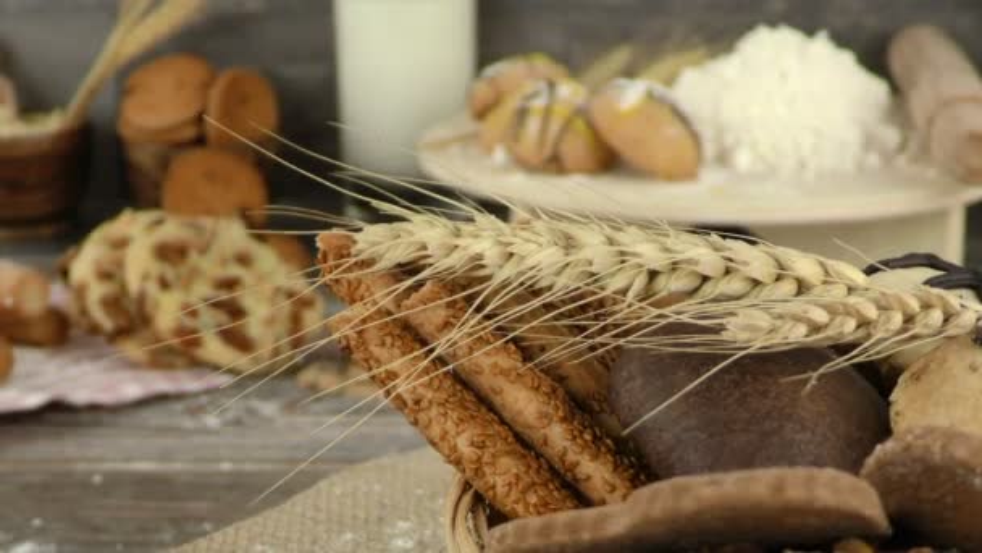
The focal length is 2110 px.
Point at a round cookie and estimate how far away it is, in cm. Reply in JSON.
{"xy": [743, 409], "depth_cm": 50.8}
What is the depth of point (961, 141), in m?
0.802
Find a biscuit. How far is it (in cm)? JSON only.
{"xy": [220, 293], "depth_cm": 83.9}
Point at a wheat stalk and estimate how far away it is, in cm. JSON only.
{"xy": [674, 269], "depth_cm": 51.5}
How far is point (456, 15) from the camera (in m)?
1.005
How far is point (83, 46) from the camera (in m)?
1.118
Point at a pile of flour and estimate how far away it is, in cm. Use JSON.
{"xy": [790, 105], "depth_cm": 85.3}
